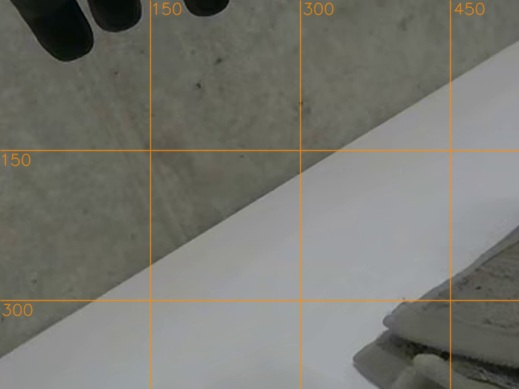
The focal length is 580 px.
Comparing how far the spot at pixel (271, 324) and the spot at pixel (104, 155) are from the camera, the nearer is the spot at pixel (271, 324).
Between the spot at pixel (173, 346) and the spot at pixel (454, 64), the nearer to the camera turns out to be the spot at pixel (173, 346).
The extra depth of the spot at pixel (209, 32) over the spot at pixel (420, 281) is 30.8 cm.
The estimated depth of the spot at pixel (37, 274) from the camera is 60.7 cm.
